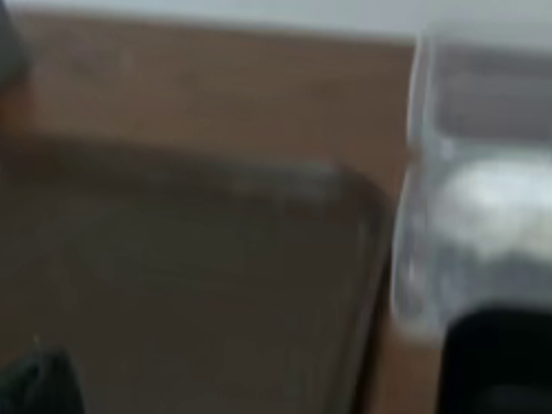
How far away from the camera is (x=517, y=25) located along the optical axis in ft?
1.855

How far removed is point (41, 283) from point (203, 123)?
0.544 ft

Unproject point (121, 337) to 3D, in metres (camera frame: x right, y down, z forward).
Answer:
(-0.066, 0.057, 0.345)

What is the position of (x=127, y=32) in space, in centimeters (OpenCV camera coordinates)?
(-12.1, -14.8, 63.1)

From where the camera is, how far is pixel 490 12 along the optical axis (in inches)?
22.24

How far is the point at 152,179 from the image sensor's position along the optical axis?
0.444 metres

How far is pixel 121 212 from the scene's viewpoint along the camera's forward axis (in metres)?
0.420

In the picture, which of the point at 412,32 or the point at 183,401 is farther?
the point at 412,32

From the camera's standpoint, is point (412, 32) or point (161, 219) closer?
point (161, 219)

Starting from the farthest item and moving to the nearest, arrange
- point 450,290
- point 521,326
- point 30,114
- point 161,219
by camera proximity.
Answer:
1. point 30,114
2. point 161,219
3. point 450,290
4. point 521,326

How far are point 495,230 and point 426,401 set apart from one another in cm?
9.4

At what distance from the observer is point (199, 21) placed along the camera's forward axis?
645mm

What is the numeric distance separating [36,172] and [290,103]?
0.547 feet

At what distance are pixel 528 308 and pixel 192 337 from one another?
15.0 centimetres

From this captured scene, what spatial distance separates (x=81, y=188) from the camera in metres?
0.443

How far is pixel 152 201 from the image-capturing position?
0.426m

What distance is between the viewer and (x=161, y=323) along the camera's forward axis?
0.349m

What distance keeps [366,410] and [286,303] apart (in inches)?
2.83

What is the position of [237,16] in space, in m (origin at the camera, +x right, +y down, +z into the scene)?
(-0.032, -0.165, 0.634)

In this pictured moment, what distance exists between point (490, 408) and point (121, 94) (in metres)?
0.355

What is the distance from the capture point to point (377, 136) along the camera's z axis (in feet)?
1.547

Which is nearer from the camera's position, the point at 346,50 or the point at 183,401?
the point at 183,401

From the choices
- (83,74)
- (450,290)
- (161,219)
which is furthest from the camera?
(83,74)
